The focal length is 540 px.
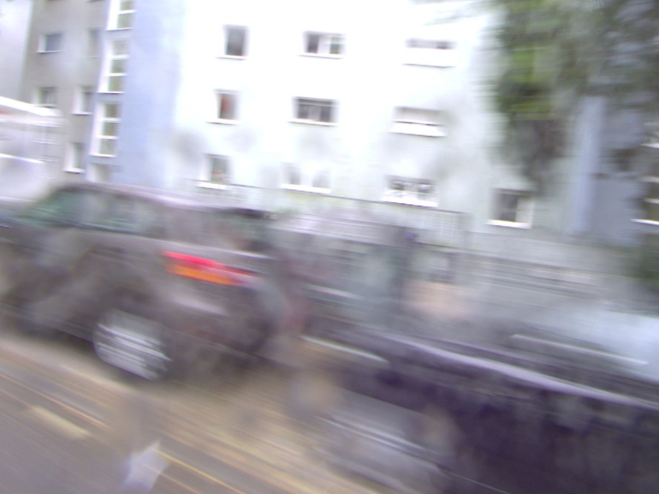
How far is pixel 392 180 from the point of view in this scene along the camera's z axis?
22.2m

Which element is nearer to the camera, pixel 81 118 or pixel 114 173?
pixel 114 173

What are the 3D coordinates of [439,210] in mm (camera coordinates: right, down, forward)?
(4438, -1392, 21183)

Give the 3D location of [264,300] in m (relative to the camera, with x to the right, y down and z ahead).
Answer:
(-0.55, 0.45, 4.81)

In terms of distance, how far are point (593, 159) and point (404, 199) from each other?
7408 mm

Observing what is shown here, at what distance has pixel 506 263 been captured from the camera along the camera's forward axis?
18.0 feet

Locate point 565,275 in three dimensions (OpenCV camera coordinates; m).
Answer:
(2.36, 0.28, 5.14)

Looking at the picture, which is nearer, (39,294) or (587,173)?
(39,294)

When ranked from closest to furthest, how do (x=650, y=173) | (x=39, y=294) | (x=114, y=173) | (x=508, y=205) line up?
1. (x=39, y=294)
2. (x=650, y=173)
3. (x=508, y=205)
4. (x=114, y=173)

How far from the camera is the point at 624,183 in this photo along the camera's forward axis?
16283mm

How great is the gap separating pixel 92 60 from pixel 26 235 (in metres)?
25.5

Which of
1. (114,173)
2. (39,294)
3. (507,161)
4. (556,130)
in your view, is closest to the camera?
(39,294)

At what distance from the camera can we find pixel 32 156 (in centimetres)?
957

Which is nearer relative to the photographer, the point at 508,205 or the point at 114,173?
the point at 508,205

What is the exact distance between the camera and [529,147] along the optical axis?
36.5 ft

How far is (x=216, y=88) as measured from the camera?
2398 centimetres

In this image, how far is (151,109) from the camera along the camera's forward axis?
2363 cm

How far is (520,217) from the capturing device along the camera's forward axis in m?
20.8

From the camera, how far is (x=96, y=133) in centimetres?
2563

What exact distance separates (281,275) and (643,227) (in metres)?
18.3

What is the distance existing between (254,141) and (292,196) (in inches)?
115

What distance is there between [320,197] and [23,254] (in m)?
13.6

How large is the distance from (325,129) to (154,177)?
768 centimetres
